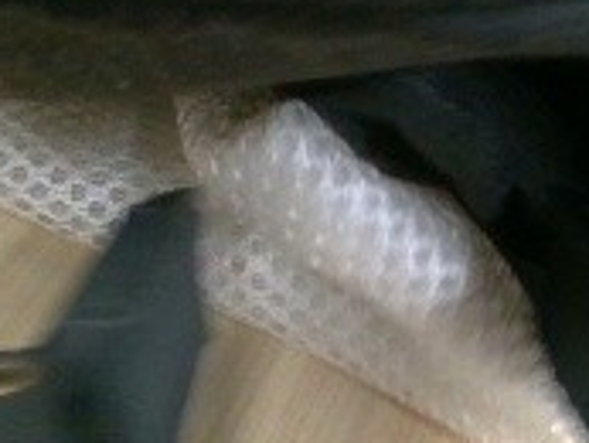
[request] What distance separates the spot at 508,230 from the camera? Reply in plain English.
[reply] The depth of the spot at 508,230 is 9.7 cm.
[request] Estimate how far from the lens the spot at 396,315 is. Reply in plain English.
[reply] From the lens, the spot at 396,315 is about 9.8 cm away.
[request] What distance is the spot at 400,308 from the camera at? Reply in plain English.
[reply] In this image, the depth of the spot at 400,308 is roughly 9.6 cm.
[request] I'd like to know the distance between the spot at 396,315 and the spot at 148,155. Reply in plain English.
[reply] The spot at 148,155 lies at a distance from the spot at 396,315 of about 4.6 cm.
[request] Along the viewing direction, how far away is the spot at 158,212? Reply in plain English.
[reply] The z-distance from the camera to the spot at 158,212 is 9.3 cm.
